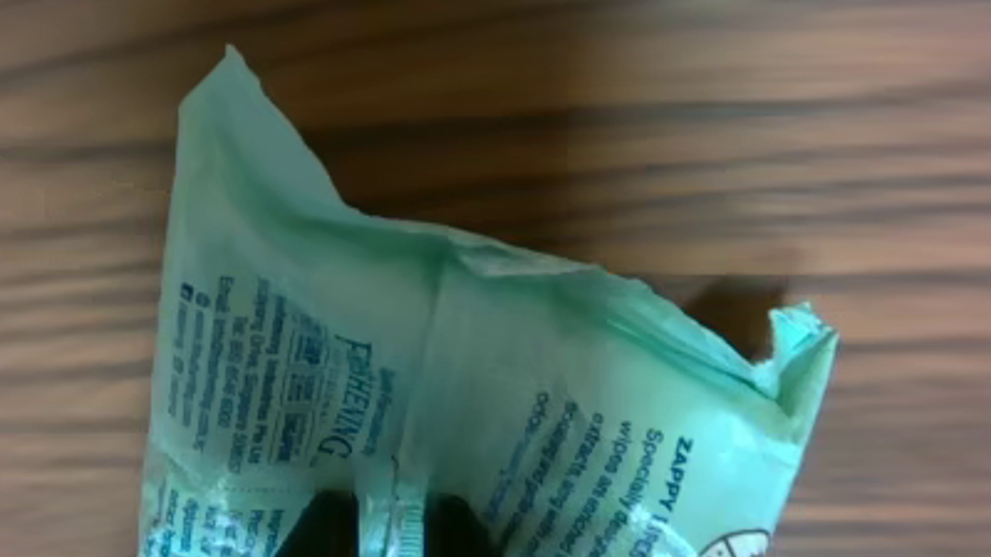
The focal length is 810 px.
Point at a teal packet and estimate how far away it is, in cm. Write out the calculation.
Location: (400, 357)
Edges: (153, 369), (798, 463)
Apparent size = √((798 - 153)² + (463 - 369)²) = 652 px
Physical size ≈ 7.7 cm
Depth = focal length · physical size / apparent size = 810 · 7.7 / 652 = 9.6 cm
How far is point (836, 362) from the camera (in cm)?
10.4
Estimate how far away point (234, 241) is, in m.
0.092
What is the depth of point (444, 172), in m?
0.099
